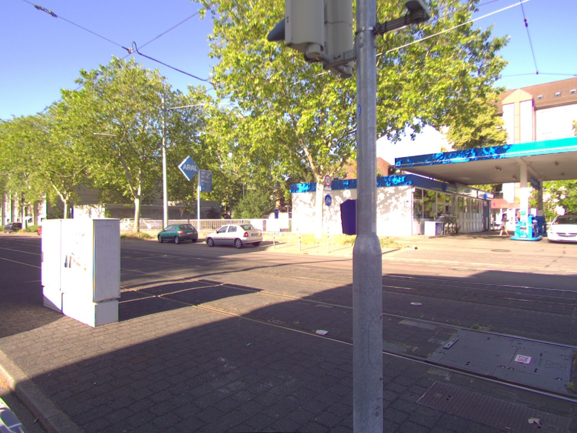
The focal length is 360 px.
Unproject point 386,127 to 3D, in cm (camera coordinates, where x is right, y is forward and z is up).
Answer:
(52, 194, 46)

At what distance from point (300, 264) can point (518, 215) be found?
50476 mm

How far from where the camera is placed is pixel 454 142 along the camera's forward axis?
5275 centimetres

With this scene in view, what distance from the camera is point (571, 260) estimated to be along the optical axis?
517 inches

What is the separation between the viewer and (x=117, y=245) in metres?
4.77

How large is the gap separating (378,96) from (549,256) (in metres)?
15.6

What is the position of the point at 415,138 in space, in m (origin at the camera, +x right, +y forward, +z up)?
(7.28, 20.99, 4.37)

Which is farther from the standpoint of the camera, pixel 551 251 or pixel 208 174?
pixel 208 174

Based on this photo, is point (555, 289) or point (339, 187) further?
point (339, 187)

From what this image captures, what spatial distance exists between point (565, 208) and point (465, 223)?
17.3 meters

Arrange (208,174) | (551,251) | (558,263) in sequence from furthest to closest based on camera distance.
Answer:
(208,174) → (551,251) → (558,263)

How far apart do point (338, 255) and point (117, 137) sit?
74.3ft

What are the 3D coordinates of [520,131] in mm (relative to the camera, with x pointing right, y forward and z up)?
(31798, 51056, 11276)

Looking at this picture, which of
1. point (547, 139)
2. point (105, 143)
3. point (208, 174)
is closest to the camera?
point (547, 139)

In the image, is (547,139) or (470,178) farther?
(470,178)

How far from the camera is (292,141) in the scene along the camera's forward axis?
902 inches

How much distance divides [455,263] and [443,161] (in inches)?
390

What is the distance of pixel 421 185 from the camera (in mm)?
24178

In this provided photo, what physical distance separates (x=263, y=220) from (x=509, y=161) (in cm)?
1835

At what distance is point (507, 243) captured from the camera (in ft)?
63.3

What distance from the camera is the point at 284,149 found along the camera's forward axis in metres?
23.6

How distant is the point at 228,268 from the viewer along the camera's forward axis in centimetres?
1043

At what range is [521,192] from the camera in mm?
50834
